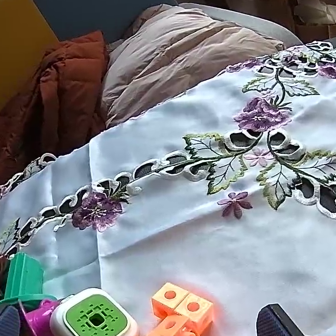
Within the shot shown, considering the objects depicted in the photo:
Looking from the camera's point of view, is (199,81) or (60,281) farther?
(199,81)

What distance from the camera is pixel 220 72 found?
17.89 inches

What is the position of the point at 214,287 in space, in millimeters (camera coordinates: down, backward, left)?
(85, -192, -35)

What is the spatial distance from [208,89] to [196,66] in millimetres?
113

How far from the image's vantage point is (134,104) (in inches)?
19.66

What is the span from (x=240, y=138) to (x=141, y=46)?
1.207 feet

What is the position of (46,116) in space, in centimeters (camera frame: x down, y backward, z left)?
(-11.4, -54.7, 24.6)

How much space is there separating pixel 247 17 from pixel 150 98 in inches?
12.94

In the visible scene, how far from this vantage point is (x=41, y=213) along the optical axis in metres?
0.320

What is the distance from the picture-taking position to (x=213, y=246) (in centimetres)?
21.7

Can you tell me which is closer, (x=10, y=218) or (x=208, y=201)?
(x=208, y=201)

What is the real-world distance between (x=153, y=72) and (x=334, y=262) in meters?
0.436

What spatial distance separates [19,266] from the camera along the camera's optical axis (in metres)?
0.229

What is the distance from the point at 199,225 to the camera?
235 millimetres

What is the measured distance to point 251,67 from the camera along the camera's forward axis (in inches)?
15.36

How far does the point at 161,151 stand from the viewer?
0.323m

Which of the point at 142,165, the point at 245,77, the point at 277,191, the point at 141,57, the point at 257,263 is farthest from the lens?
the point at 141,57

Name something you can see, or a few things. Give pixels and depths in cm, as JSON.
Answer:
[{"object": "green-faced plug", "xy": [98, 328], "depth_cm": 15.5}]
